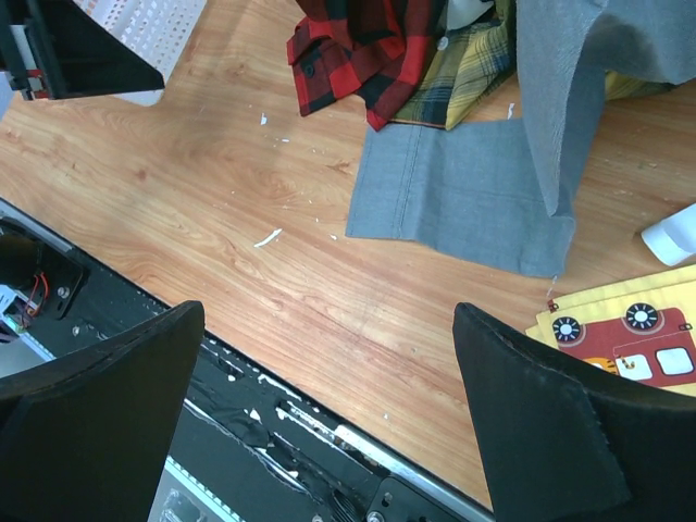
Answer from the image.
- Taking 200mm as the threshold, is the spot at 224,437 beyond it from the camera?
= yes
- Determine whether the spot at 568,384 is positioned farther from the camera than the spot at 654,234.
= no
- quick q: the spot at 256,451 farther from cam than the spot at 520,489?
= yes
